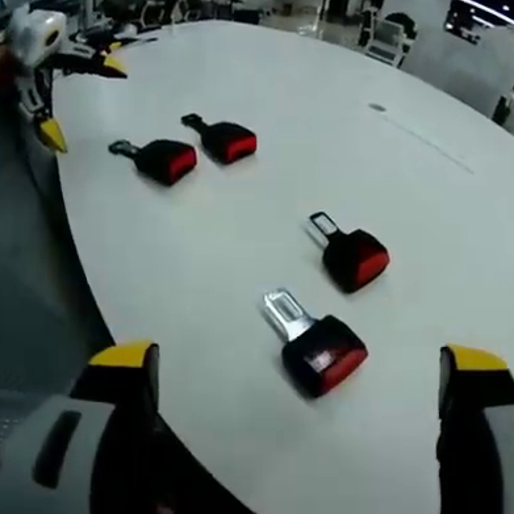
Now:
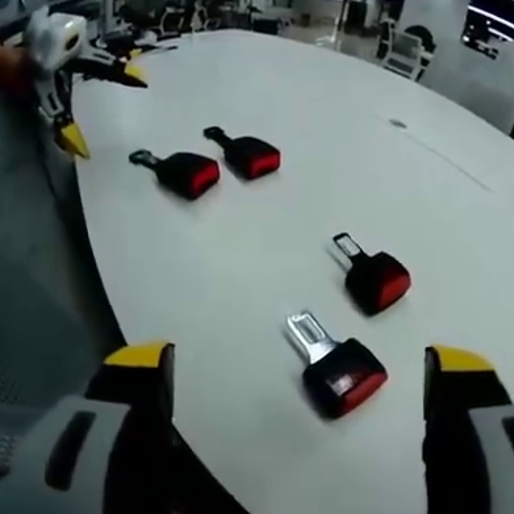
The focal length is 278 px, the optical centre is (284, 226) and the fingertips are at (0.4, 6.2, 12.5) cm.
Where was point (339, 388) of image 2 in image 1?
[318, 365]
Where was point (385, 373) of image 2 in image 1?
[365, 350]
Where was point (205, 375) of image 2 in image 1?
[186, 358]
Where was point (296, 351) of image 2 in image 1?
[274, 330]
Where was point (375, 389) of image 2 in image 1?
[355, 366]
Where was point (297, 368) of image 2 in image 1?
[276, 347]
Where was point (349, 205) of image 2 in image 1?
[326, 186]
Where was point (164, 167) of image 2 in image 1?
[143, 155]
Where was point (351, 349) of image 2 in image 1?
[330, 325]
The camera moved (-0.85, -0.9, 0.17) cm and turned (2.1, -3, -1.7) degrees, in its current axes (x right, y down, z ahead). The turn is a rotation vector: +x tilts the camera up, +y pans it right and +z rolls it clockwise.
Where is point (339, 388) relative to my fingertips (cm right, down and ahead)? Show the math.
Same point in image 1: (318, 365)
Lens distortion: too large to triangulate
Depth by eye: about 16.2 cm
Right of the camera: about 3.7 cm
Down from the camera: about 10.9 cm
Offset = (right, down, depth) - fingertips = (3.7, 10.9, 16.2) - (0.4, 6.2, 12.5) = (3.3, 4.7, 3.7) cm
Would closing now pinch that exact spot? no
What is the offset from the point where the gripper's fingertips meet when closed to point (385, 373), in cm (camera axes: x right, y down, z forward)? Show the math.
Same point in image 1: (365, 350)
Lens distortion: too large to triangulate
Depth by eye: about 17.3 cm
Right of the camera: about 7.4 cm
Down from the camera: about 10.8 cm
Offset = (right, down, depth) - fingertips = (7.4, 10.8, 17.3) - (0.4, 6.2, 12.5) = (7.0, 4.6, 4.8) cm
Would closing now pinch that exact spot? no
